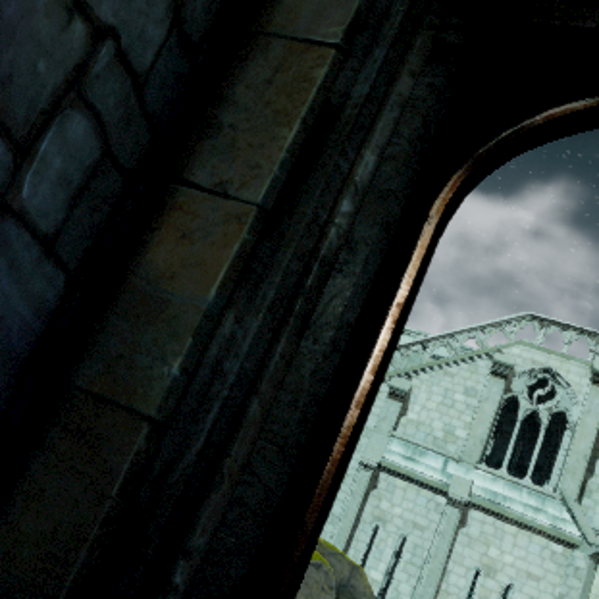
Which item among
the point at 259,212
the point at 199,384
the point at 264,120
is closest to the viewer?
the point at 199,384

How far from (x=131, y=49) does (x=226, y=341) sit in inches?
33.2

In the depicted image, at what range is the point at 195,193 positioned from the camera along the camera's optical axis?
6.36 feet

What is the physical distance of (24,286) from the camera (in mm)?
1489

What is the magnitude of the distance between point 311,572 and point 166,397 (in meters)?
10.2

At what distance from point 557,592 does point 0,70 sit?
24.1m

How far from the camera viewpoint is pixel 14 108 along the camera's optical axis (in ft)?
4.24

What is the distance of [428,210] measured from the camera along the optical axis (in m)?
2.17

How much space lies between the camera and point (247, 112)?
2.06 meters

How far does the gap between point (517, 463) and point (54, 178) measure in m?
31.4

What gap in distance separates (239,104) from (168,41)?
34 cm

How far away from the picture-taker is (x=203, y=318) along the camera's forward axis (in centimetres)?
175

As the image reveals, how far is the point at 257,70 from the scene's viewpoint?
213cm

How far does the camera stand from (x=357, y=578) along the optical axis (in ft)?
47.4

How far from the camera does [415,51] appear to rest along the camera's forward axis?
221 centimetres

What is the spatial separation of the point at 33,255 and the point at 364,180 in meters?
1.05

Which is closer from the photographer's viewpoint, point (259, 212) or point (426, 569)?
point (259, 212)

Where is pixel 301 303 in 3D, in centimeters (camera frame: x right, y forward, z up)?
(-1, 184, -1)

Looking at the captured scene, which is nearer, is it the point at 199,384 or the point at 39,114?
the point at 39,114

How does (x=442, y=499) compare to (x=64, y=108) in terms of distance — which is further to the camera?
(x=442, y=499)

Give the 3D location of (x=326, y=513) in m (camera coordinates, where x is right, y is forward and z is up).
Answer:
(0.07, 1.86, -0.64)

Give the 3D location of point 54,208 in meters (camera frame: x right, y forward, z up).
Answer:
(-0.64, 1.52, 0.24)

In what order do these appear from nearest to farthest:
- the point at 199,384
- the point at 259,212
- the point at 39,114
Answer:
1. the point at 39,114
2. the point at 199,384
3. the point at 259,212
